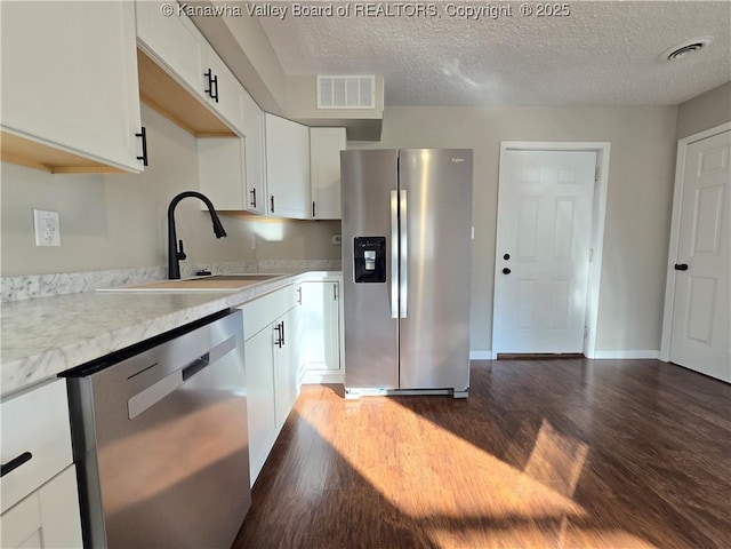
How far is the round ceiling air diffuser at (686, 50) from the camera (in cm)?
201.2
